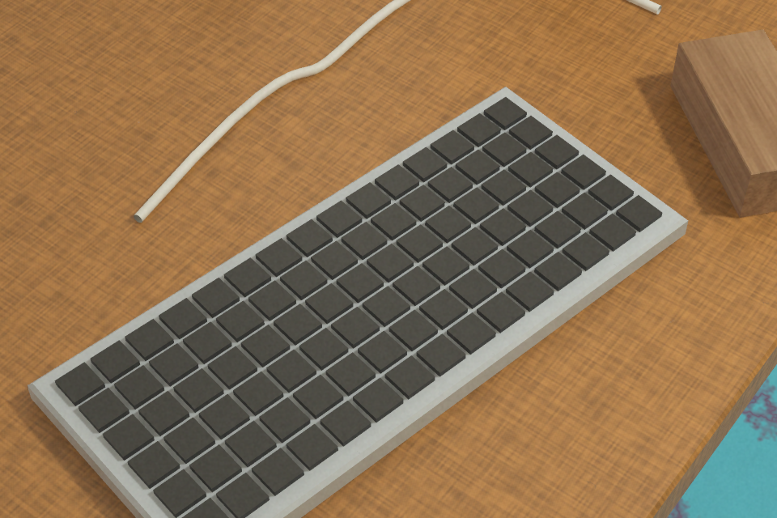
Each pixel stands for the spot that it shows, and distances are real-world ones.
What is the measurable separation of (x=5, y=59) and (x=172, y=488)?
12.46 inches

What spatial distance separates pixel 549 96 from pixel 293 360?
0.23 metres

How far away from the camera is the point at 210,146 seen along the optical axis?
2.578ft

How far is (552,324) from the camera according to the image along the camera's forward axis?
2.298 feet

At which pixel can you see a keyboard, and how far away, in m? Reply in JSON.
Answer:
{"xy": [355, 320], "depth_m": 0.691}

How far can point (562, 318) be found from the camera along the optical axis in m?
0.70

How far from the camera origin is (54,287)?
72.6 cm

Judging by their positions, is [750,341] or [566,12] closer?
[750,341]

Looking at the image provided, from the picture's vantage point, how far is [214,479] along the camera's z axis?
0.64 m

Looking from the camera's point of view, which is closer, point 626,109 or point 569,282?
point 569,282

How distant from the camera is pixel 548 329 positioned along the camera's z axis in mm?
701

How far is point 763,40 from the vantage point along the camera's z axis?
79.6 centimetres

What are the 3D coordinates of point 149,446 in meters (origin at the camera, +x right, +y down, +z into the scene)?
(-0.104, 0.082, 0.649)

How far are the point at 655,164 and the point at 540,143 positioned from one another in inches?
2.47

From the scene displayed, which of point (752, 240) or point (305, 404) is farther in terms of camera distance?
point (752, 240)

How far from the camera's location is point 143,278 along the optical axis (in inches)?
28.74

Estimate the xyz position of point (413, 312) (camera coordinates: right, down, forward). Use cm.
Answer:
(1.2, 2.5, 69.4)

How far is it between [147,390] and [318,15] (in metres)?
0.29
